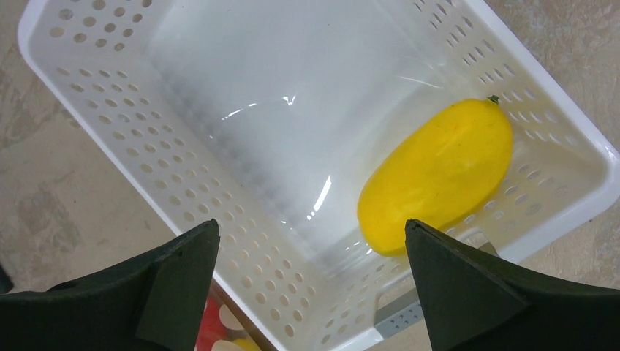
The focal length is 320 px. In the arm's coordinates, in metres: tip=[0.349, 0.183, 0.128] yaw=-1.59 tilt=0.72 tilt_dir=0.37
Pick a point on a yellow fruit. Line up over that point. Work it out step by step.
Yellow fruit: pixel (440, 175)
Where the gripper would land: (356, 192)
Offset right in the image ≈ 0.059 m
Offset up in the image ≈ 0.023 m
Image right, in the arm's axes = (cos(yaw), sin(yaw)) = (cos(-1.59), sin(-1.59)) = (-0.019, -1.000)
Image up, in the arm's axes = (-sin(yaw), cos(yaw)) = (1.000, -0.019)
Move = offset right · image right + offset up · image up = 0.059 · (-0.019, -1.000) + 0.023 · (1.000, -0.019) = (0.022, -0.059) m
Target = tip + move = (0.349, 0.183) + (0.022, -0.059) = (0.371, 0.124) m
Distance to move = √(0.022² + (-0.059)²) = 0.063 m
Lined up before the move (within 0.02 m)? 0.063 ≥ 0.02, so no
